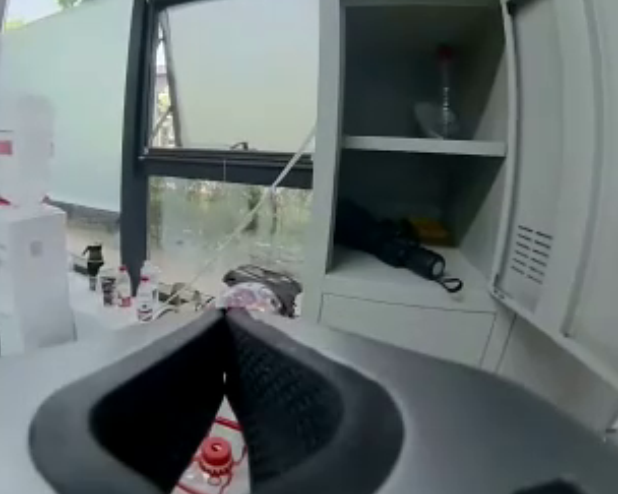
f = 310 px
The umbrella seen at (405, 240) appears at a camera distance of 53 cm.
Of pixel (212, 291) and pixel (17, 149), the more remote from the camera is pixel (212, 291).
Weighing pixel (7, 238) against pixel (381, 303) for camera distance, the nearer is pixel (381, 303).
The picture puts pixel (375, 165) at a depth of 80 cm.
Of pixel (387, 200) and pixel (499, 74), the camera is farther from pixel (387, 200).
